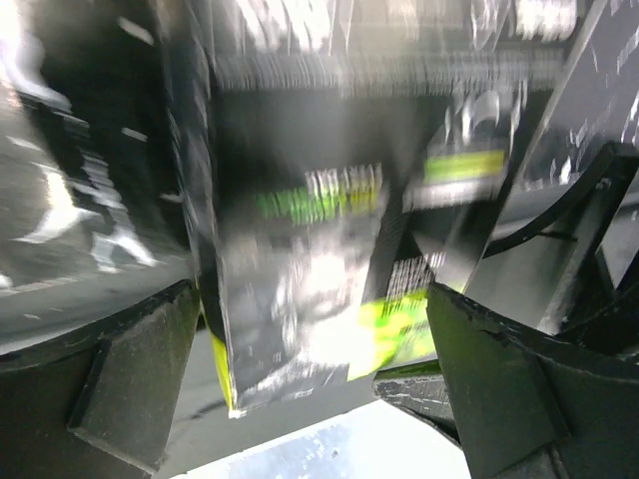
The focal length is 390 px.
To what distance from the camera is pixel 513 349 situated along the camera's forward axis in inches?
3.46

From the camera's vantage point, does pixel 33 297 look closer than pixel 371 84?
No

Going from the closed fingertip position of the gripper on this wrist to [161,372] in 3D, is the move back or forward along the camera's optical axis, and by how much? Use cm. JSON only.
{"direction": "back", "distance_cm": 3.6}

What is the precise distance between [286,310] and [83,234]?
0.076 meters

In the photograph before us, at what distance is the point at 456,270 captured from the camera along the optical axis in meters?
0.159

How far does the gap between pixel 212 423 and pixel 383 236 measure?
16.2cm

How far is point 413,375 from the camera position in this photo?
0.156 m

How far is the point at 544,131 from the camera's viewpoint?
0.641 ft

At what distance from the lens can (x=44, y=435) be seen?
0.065 meters

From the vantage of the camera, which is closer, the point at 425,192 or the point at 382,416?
the point at 425,192

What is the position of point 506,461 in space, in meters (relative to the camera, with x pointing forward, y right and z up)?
(0.090, 0.044, -0.051)

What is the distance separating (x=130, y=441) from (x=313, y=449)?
229 millimetres

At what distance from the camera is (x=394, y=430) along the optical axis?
1.086 feet

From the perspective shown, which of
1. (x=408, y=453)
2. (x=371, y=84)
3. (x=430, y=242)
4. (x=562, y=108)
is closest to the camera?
(x=371, y=84)

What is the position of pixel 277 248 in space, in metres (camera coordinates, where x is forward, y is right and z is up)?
(0.117, -0.013, -0.002)

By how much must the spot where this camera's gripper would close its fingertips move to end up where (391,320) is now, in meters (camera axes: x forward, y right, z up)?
(0.012, 0.031, -0.013)

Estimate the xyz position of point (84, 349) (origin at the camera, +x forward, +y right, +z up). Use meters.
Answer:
(0.080, -0.049, -0.022)

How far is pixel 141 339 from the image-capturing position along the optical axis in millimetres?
99

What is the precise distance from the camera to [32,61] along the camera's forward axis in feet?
0.338

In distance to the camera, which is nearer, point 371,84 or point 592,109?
point 371,84

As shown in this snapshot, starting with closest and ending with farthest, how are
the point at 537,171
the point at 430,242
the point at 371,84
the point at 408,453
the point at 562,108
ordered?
the point at 371,84 < the point at 430,242 < the point at 562,108 < the point at 537,171 < the point at 408,453

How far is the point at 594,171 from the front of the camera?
167 millimetres

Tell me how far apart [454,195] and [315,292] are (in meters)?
0.059

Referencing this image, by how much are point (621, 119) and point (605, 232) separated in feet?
0.294

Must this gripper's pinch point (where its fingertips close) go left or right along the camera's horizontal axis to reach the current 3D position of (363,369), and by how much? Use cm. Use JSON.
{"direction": "right", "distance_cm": 2.1}

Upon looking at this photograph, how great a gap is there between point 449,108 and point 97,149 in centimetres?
10.9

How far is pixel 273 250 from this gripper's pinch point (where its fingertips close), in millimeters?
38
